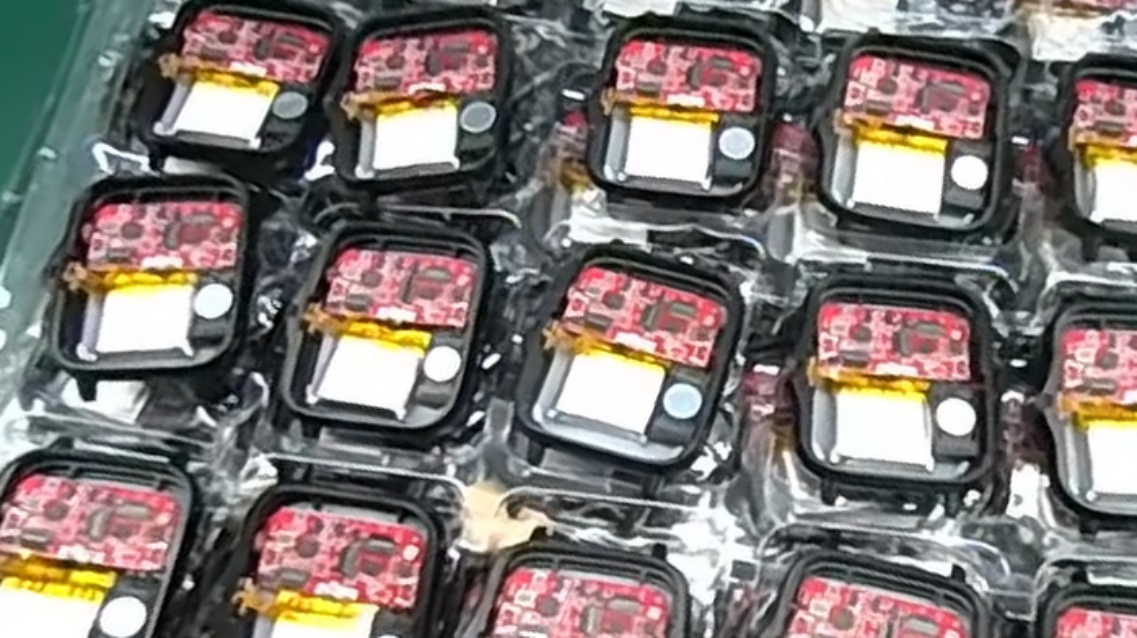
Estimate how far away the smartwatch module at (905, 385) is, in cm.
21.4
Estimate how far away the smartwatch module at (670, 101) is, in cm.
23.8
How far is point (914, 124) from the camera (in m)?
0.228
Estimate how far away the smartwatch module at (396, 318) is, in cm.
22.2
